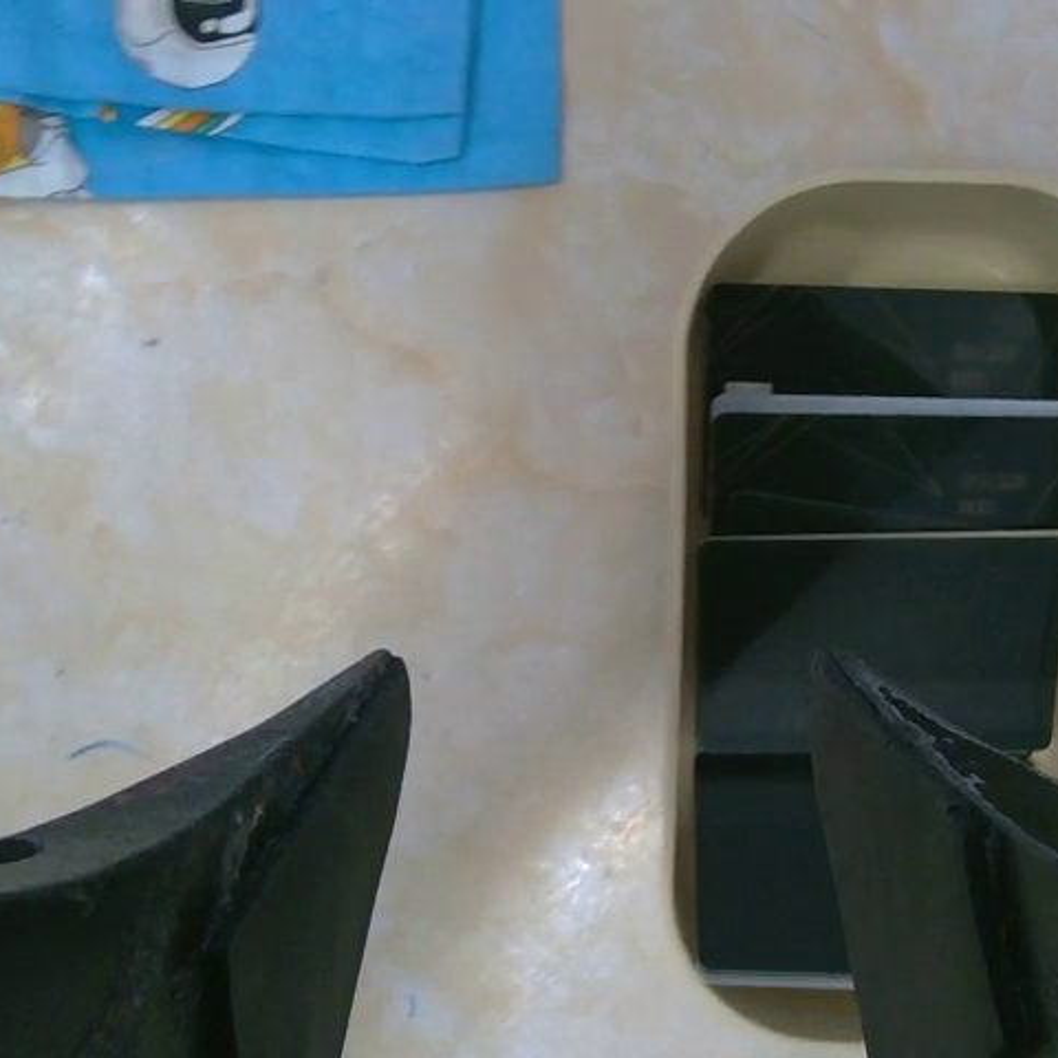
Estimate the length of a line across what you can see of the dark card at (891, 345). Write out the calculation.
Actual size ≈ 2.4 cm
Opposite edges: (891, 289), (891, 395)
Size in the image = 395 - 289 = 106 px
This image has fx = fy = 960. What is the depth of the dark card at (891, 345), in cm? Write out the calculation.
Depth = focal length × actual size / size in the image = 960 × 2.4 / 106 = 21.7 cm
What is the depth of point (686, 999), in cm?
25.6
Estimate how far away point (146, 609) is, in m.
0.248
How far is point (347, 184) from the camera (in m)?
0.234
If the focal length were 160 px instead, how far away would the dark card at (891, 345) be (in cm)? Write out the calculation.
Depth = focal length × actual size / size in the image = 160 × 2.4 / 106 = 3.6 cm
